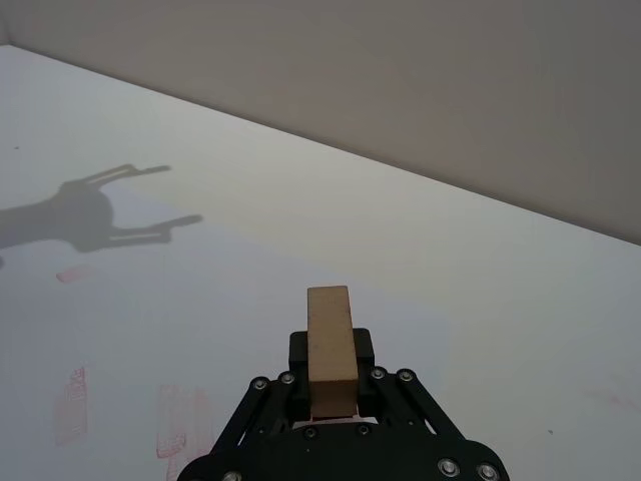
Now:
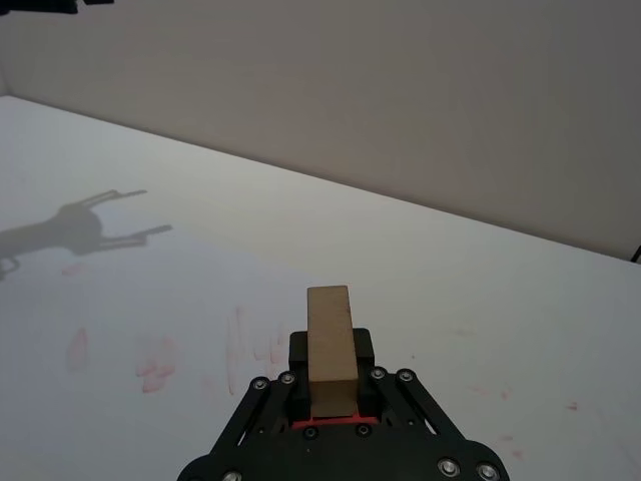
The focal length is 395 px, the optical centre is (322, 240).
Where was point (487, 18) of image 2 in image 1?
out of view
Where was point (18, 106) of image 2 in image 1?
[19, 58]
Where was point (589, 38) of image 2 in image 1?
out of view
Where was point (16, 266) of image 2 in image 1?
[1, 265]
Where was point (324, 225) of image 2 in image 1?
[392, 222]
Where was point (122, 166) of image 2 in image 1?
[139, 135]
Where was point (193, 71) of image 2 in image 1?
[226, 20]
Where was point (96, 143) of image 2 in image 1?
[108, 106]
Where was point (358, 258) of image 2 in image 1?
[441, 269]
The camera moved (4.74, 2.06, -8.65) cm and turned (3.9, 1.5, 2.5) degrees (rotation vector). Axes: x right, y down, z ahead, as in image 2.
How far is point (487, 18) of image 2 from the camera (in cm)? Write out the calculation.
In image 1: out of view, so can't triangulate
Depth ≈ 36.7 cm
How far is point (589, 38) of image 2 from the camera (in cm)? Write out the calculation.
In image 1: out of view, so can't triangulate
Depth ≈ 34.5 cm
